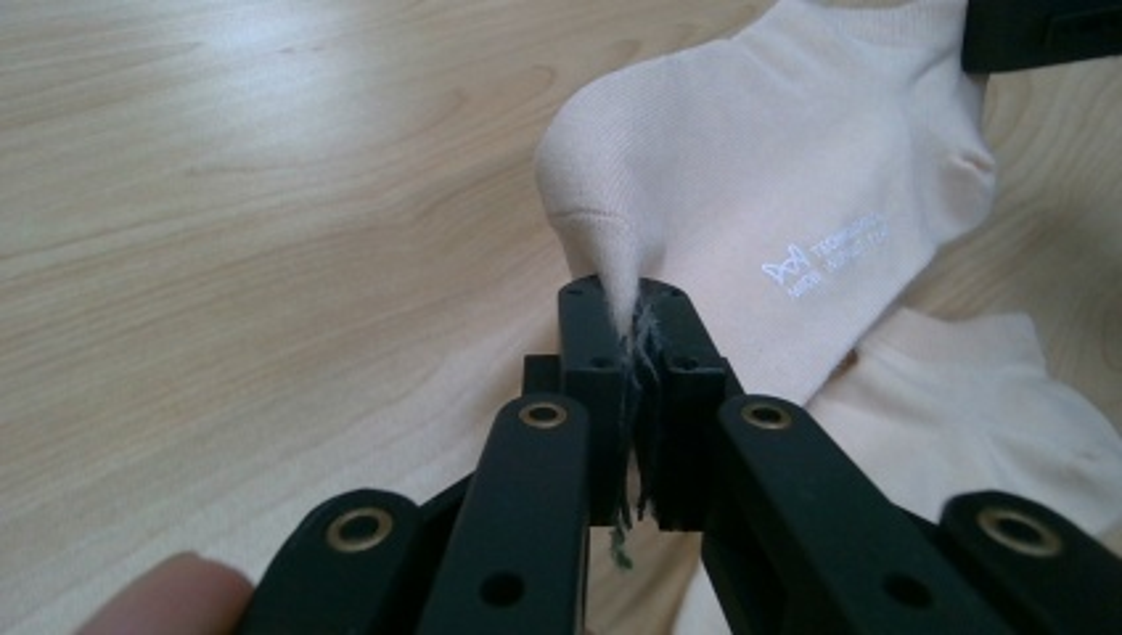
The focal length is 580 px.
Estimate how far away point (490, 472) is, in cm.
6.3
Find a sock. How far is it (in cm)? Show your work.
Position in the image: (766, 168)
Edges: (727, 42), (856, 340)
Size in the image = √((856 - 727)² + (340 - 42)²) = 325 px
Actual size ≈ 8.2 cm
Depth = focal length × actual size / size in the image = 580 × 8.2 / 325 = 14.6 cm
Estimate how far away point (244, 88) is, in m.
0.199
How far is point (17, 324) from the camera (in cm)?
14.4
